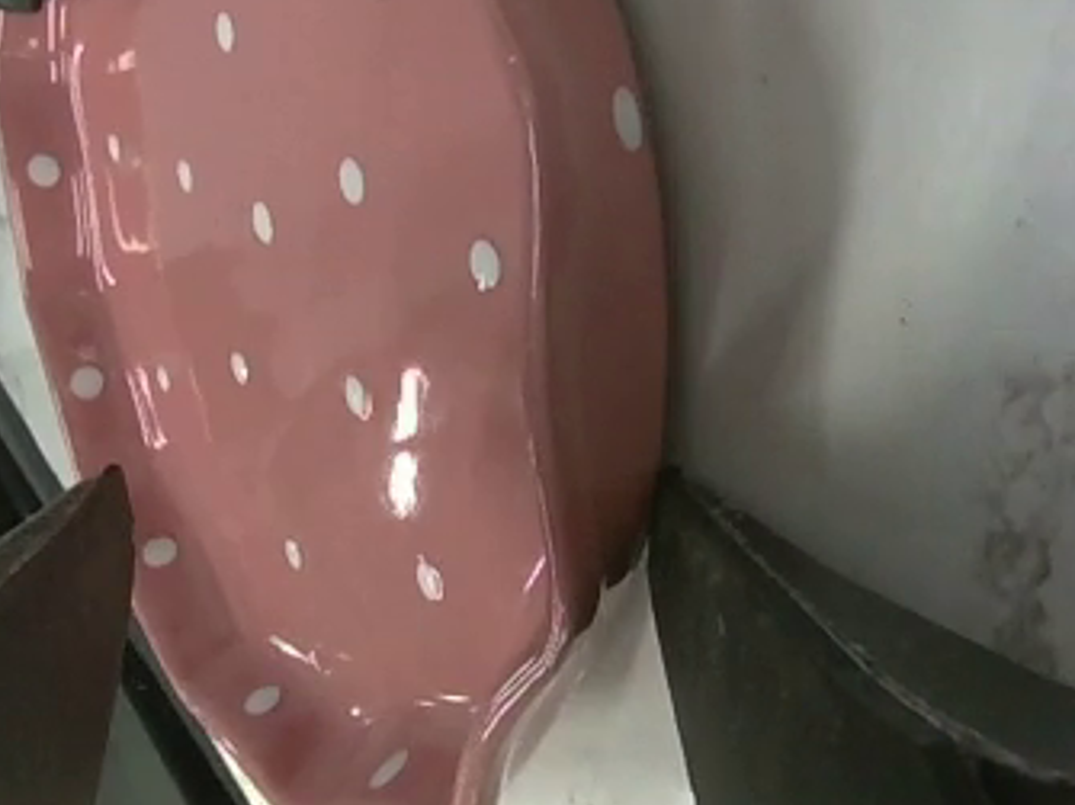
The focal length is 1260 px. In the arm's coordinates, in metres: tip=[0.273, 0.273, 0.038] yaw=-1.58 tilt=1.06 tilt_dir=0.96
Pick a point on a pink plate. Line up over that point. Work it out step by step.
Pink plate: at (335, 194)
Going straight down, the gripper lands at: (516, 469)
Error right in the image ~ -0.043 m
Error up in the image ~ 0.027 m
Image right, in the arm's axes = (cos(yaw), sin(yaw)) = (cos(-1.58), sin(-1.58)) = (-0.009, -1.000)
Image up, in the arm's axes = (-sin(yaw), cos(yaw)) = (1.000, -0.009)
Move = error right * image right + error up * image up = -0.043 * (-0.009, -1.000) + 0.027 * (1.000, -0.009) = (0.027, 0.043) m
Target = tip + move = (0.273, 0.273) + (0.027, 0.043) = (0.300, 0.316) m
Distance to move = sqrt(0.027**2 + 0.043**2) = 0.051 m
Lined up already (within 0.02 m)? 0.051 >= 0.02, so no
